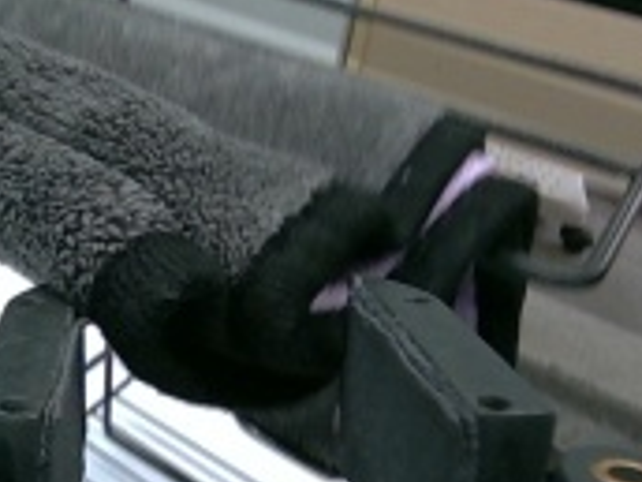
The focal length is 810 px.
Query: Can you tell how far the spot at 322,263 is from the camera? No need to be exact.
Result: 14 cm
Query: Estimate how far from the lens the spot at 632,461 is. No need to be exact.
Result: 8 cm
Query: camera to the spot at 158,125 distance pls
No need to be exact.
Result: 14 cm
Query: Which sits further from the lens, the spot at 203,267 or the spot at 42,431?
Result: The spot at 203,267
